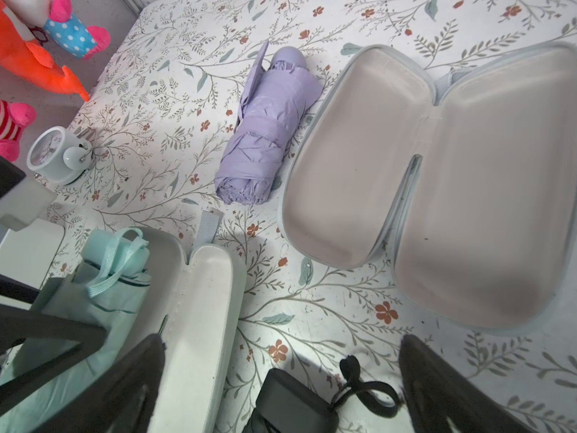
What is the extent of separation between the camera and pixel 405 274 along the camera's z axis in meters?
0.18

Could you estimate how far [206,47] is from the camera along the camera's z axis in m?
0.41

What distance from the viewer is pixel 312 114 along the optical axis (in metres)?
0.27

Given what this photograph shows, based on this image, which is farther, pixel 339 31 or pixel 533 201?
pixel 339 31

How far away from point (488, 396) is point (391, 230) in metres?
0.11

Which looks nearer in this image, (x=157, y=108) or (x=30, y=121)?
(x=157, y=108)

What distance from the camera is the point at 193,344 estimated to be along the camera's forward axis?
226 mm

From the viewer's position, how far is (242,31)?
1.258 ft

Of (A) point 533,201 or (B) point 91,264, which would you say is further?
(B) point 91,264

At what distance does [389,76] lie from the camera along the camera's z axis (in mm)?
220

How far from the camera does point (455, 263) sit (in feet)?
0.57

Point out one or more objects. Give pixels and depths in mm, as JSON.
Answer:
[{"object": "lilac umbrella", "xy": [264, 131], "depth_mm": 229}, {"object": "black umbrella", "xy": [291, 405], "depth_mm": 160}, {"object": "open lilac sleeve", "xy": [463, 187], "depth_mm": 190}]

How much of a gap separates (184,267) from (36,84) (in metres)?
0.54

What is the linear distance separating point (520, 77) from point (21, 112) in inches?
28.48

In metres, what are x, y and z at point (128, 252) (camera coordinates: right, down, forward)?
(-0.131, 0.027, 0.194)

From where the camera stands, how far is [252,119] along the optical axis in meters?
0.24

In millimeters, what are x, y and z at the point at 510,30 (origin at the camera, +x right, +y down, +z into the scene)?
(202, -159, 224)

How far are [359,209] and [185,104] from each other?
31.6cm
